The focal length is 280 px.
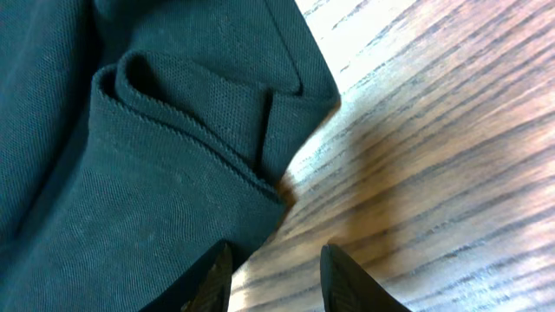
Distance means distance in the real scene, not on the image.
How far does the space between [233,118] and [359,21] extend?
0.054m

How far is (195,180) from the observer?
0.335ft

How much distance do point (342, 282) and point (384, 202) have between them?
4.0 centimetres

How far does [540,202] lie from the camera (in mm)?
86

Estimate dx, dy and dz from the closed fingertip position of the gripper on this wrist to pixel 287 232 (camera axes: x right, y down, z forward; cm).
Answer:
(0.5, -0.5, 1.4)

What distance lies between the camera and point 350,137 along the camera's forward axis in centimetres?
10.0

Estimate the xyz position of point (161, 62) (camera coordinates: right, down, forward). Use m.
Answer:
(-0.039, -0.031, 0.096)

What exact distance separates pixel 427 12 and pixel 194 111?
8.4 centimetres

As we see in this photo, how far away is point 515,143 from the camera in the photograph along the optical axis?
0.284ft

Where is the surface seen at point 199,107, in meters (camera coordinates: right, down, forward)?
(-0.026, -0.016, 0.098)

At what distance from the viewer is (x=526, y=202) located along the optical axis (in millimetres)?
87

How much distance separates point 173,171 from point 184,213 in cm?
1.7

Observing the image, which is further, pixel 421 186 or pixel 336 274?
pixel 421 186

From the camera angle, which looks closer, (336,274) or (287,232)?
(336,274)

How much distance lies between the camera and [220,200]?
10.1 centimetres

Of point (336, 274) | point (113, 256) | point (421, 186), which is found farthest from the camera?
point (113, 256)

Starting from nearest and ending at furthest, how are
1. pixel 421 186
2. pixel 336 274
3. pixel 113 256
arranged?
pixel 336 274
pixel 421 186
pixel 113 256

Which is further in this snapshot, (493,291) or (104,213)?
(104,213)

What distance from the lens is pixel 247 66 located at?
3.82 inches

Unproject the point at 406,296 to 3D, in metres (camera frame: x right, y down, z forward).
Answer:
(0.047, 0.050, 0.099)

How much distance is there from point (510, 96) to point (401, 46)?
36 millimetres

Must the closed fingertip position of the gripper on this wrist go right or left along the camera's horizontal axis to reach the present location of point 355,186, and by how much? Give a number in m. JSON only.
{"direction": "right", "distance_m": 0.029}

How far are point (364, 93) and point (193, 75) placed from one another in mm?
59

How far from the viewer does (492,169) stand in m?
0.089

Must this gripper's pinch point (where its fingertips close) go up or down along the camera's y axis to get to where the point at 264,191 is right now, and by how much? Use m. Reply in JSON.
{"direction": "up", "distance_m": 0.022}

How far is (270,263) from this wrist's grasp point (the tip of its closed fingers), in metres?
0.019

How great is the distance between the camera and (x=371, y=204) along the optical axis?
100 mm
